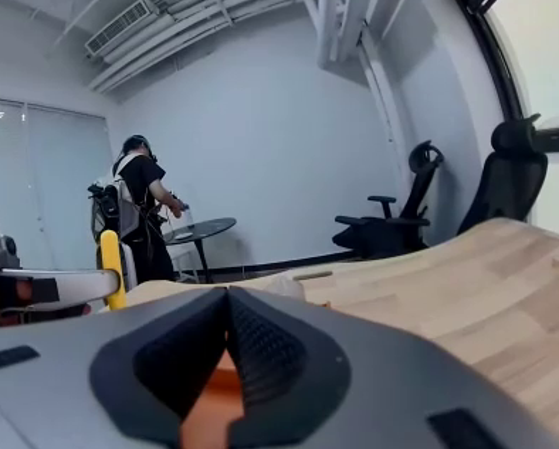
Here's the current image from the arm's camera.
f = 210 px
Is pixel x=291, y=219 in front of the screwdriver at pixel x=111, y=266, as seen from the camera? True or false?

False.

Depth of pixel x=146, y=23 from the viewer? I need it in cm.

123.6 cm.

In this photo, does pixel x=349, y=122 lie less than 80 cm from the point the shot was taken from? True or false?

False.

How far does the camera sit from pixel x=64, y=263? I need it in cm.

144.6 cm.

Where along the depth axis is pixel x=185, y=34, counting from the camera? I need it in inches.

58.8 in.

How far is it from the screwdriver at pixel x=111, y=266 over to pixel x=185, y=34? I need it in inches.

97.3 in.

